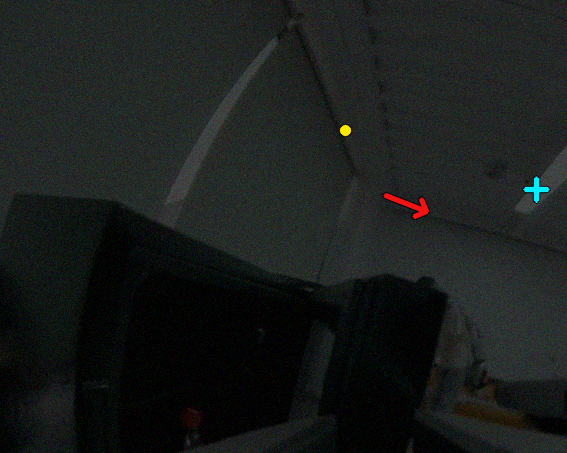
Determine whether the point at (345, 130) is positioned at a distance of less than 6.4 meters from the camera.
Yes
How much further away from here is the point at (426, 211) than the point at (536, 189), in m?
1.62
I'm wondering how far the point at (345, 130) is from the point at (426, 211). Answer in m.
2.04
